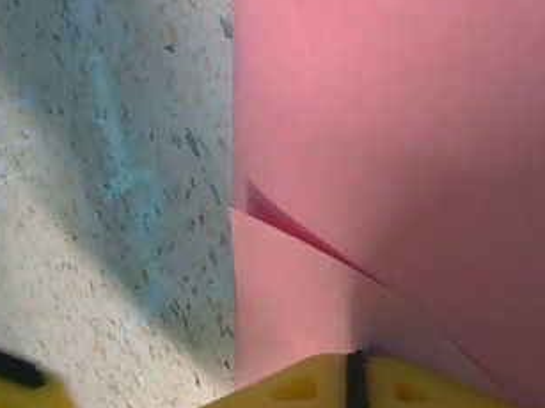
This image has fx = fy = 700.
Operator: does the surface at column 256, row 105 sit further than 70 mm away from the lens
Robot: yes
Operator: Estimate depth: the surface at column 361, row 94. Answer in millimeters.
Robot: 77 mm
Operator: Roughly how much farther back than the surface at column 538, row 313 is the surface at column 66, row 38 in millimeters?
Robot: 87 mm
